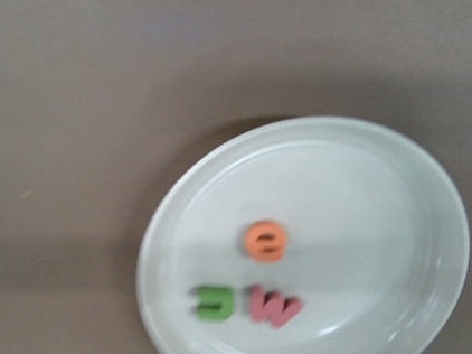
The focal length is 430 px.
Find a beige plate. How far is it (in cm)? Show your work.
Position in the image: (390, 169)
Edge pixels: (138, 298), (468, 226)
Apparent span = √((468 - 138)² + (298 - 226)²) = 338 px
True span ≈ 19.8 cm
Depth = focal length × true span / apparent span = 430 × 19.8 / 338 = 25.2 cm
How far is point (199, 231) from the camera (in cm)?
26.3
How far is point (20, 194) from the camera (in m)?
0.255
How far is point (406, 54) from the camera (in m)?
0.233
